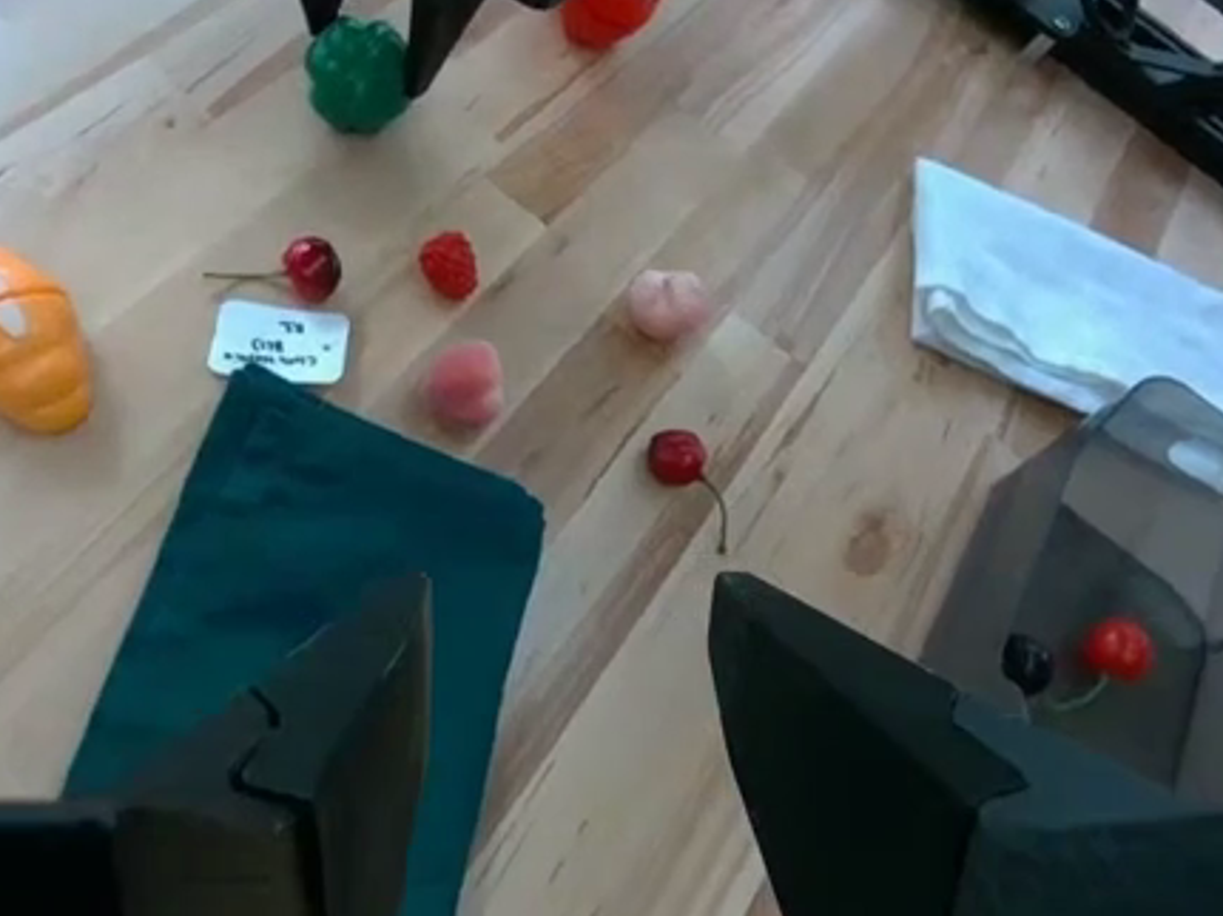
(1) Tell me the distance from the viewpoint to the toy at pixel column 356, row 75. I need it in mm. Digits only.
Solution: 378
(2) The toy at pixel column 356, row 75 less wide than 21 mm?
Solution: no
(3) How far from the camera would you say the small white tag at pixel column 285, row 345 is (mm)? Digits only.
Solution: 355
